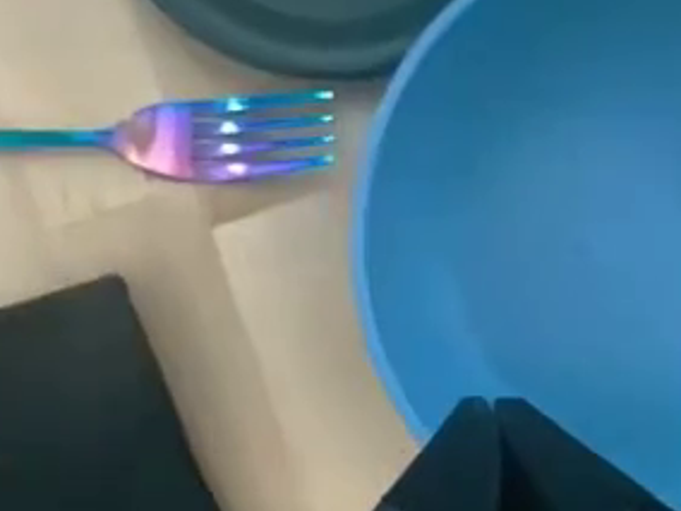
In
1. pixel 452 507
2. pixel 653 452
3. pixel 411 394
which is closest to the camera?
pixel 452 507

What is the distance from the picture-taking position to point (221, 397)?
23.8 cm

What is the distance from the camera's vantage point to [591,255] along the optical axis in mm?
234

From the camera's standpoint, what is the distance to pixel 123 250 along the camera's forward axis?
0.782 feet

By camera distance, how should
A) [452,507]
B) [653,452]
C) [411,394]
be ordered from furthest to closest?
1. [653,452]
2. [411,394]
3. [452,507]

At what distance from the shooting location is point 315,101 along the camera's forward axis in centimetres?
23.4

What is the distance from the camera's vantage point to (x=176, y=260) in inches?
9.40

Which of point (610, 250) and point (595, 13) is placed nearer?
point (595, 13)

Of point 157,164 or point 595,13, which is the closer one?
point 595,13

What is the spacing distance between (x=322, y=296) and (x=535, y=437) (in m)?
0.159

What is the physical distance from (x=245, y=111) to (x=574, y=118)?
0.098m

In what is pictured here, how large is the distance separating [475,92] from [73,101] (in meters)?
0.120

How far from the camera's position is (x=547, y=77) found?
21.7cm

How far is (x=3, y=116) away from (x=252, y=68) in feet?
0.245

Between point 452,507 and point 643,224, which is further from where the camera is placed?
point 643,224

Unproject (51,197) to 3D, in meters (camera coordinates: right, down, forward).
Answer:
(-0.085, -0.017, 0.238)

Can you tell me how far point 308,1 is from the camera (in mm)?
239

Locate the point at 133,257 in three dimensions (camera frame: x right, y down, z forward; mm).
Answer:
(-62, 1, 239)

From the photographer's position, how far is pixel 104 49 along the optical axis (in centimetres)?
24.0

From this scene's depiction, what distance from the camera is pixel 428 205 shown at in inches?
8.58

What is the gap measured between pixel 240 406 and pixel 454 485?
0.171 meters

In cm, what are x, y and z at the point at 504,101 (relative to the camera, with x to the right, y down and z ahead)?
(4.7, -4.3, 21.7)

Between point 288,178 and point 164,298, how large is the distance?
2.07 inches
